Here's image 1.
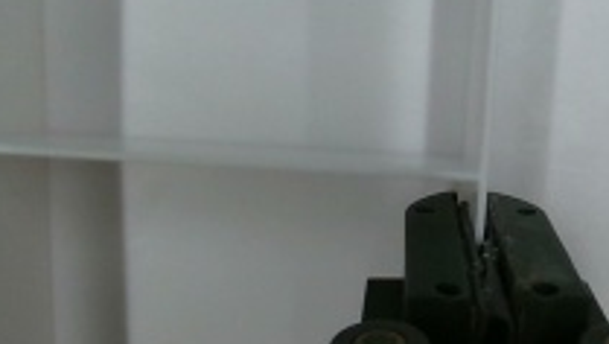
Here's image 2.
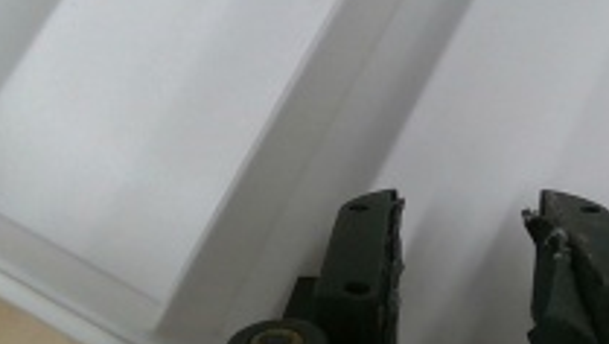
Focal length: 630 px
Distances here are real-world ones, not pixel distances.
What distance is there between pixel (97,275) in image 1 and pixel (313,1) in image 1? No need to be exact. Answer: My estimate is 85 mm.
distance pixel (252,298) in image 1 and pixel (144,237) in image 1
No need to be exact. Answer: My estimate is 30 mm.
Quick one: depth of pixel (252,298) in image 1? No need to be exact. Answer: 155 mm.
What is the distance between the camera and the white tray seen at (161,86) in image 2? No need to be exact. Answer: 135 mm from the camera.
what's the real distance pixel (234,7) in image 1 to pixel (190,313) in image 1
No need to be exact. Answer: I'd say 74 mm.
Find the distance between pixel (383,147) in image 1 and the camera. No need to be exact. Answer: Roughly 144 mm.
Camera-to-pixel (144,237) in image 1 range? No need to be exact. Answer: 160 mm, roughly.
